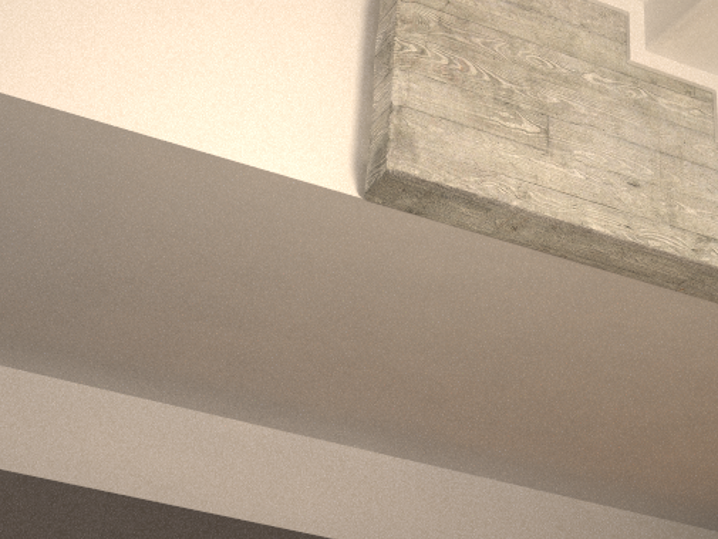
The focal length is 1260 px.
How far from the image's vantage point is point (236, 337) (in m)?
4.23

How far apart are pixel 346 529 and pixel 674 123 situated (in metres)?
2.20

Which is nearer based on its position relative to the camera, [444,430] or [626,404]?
[626,404]

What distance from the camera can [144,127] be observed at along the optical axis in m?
3.11

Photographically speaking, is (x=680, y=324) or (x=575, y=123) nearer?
(x=575, y=123)

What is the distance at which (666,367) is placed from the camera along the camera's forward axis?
165 inches

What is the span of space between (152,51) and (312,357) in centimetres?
147

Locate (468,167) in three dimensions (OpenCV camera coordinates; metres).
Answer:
(0.28, -0.26, 3.28)

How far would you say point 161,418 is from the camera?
191 inches

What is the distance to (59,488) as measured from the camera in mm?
4216

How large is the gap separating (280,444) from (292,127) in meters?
2.04

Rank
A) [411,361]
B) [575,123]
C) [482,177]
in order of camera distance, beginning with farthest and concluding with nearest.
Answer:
1. [411,361]
2. [575,123]
3. [482,177]

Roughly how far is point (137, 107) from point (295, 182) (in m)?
0.45

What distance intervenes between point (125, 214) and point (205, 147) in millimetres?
443

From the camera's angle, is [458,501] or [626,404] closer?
[626,404]

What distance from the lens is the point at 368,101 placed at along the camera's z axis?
3454 mm

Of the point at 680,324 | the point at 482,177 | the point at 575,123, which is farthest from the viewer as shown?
the point at 680,324

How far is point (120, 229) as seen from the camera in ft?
11.7

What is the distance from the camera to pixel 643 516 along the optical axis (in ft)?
18.6

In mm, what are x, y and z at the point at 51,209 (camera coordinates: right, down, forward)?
(-867, -169, 3497)

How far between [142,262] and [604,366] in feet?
5.11

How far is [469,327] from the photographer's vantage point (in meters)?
4.02

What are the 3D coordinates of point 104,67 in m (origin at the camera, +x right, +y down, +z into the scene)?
(-0.64, -0.51, 3.13)
